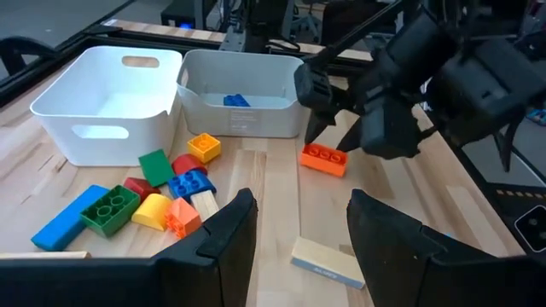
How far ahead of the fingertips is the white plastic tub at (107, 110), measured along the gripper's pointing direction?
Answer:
338 millimetres ahead.
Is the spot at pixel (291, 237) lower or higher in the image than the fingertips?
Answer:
The spot at pixel (291, 237) is lower in the image.
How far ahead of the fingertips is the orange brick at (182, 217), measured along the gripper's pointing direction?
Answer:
141 millimetres ahead.
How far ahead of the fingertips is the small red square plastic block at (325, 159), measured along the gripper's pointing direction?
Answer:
260 millimetres ahead.
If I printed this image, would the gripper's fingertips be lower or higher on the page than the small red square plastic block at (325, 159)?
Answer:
In the image, the gripper's fingertips appear lower than the small red square plastic block at (325, 159).
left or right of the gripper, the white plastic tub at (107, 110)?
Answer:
Easy: left.
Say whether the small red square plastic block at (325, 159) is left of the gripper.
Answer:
No
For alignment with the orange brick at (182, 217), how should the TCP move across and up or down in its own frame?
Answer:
It's 103 millimetres left and 96 millimetres down.
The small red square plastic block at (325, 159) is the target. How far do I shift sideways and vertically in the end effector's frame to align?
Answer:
Move 57 millimetres right and 78 millimetres down.
